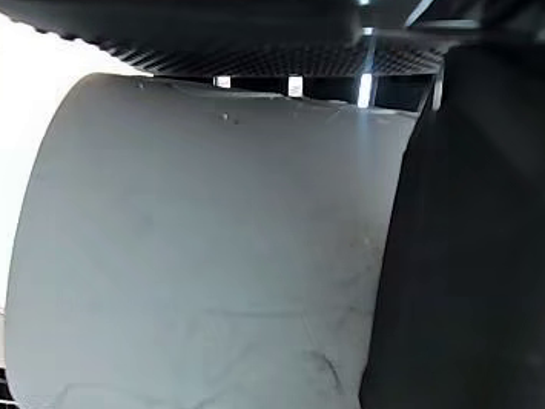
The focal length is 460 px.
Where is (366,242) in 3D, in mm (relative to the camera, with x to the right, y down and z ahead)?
(13, 5, 65)

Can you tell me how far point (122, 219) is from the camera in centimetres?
6.7

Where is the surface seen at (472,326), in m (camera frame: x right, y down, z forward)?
(0.020, 0.012, 0.045)

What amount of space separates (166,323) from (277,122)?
1.36 inches

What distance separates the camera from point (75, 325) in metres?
0.067

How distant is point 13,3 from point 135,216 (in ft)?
0.102

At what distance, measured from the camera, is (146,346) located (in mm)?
66

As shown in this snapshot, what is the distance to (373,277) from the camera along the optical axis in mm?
64

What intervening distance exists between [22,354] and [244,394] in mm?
34

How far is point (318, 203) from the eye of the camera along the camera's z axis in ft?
0.218

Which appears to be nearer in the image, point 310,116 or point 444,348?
point 444,348

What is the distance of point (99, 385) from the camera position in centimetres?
6.8

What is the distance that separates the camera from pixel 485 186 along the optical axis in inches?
1.74

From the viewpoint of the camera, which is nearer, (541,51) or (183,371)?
(541,51)

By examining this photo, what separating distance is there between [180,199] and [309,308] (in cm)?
2.4

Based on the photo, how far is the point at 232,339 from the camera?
6.5 centimetres

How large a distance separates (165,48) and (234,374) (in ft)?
0.158

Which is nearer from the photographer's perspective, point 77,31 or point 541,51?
point 541,51

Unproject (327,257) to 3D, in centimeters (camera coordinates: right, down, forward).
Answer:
(0.8, 0.7, 6.5)

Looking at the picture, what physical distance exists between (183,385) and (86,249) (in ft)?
0.079

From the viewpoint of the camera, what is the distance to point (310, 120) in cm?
7.2
